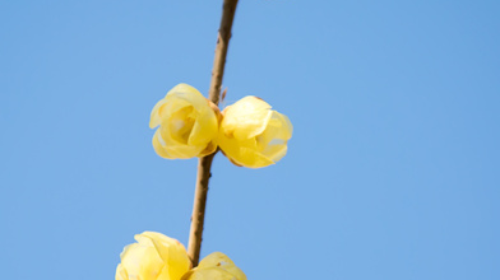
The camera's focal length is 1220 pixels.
| approx. length of the flower cluster at (218, 129) (centimeters) | 3.0 |
| the flower cluster at (218, 129) depth value (centimeters) | 26.2 |
